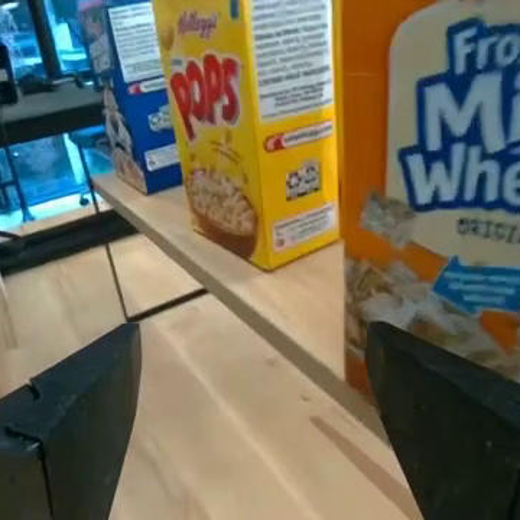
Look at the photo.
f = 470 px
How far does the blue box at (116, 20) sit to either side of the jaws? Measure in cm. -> 6.9 cm to the left
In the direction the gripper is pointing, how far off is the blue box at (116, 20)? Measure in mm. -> 214 mm
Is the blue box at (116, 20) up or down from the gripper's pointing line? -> up
